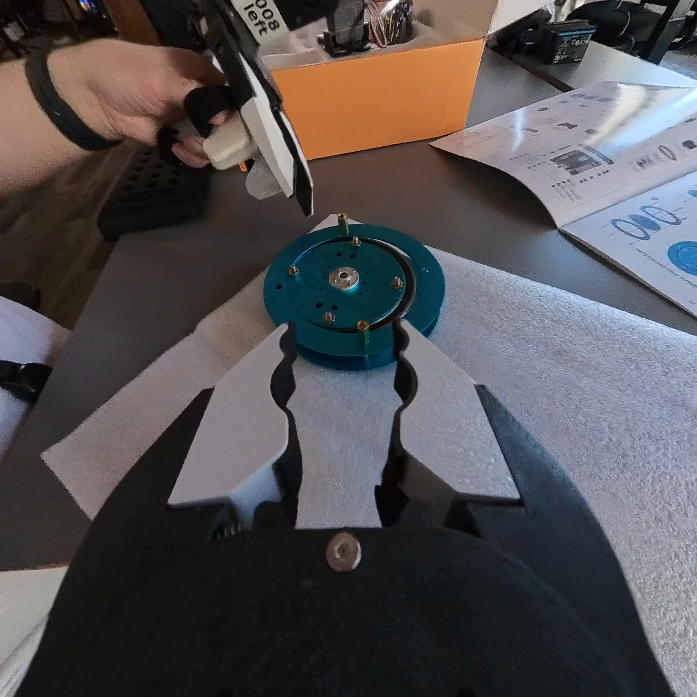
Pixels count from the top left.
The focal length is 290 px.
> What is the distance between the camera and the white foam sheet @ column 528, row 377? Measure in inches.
6.9 inches
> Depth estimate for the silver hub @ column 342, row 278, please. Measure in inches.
7.8 inches
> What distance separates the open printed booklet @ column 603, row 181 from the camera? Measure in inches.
10.7 inches
